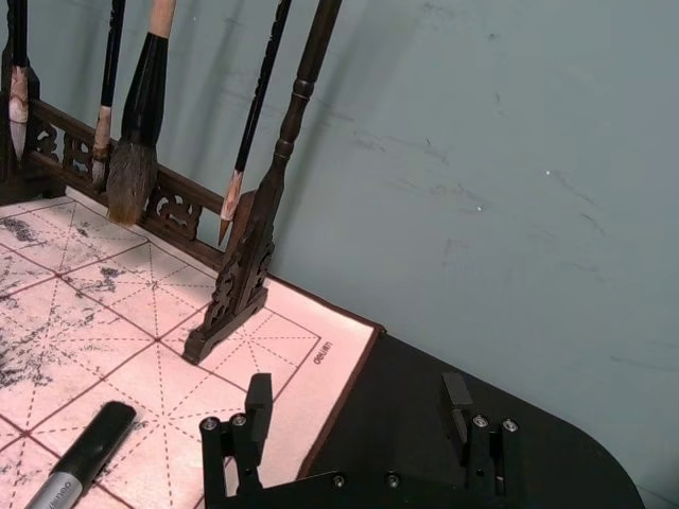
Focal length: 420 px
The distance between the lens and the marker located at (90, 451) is 8.4 in.
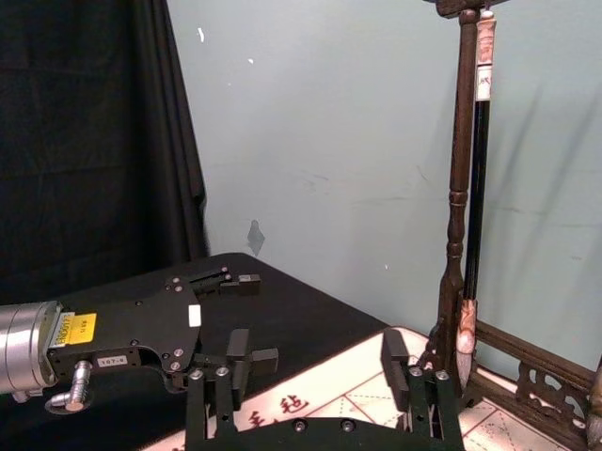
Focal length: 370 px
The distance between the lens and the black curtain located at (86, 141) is 30.3 in.
